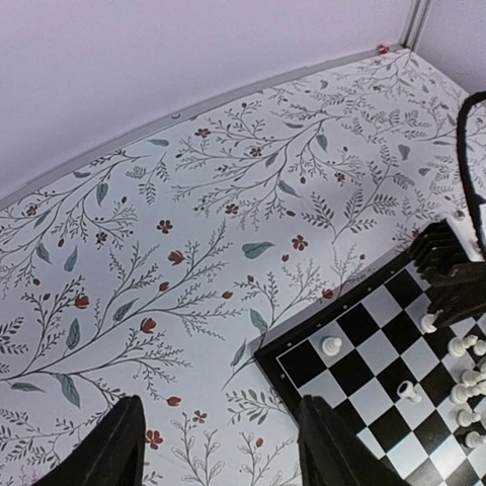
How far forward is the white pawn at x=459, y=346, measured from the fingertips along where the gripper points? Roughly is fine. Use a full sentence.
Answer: Ignoring sideways offset, the white pawn at x=459, y=346 is ahead of the fingertips along the gripper's pointing direction by 5 inches.
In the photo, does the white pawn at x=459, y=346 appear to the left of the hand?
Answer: No
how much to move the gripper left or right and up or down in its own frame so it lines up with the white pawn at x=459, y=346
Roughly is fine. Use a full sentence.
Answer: To line the gripper up with the white pawn at x=459, y=346 in its own frame, it should move 9 inches right and 5 inches down.
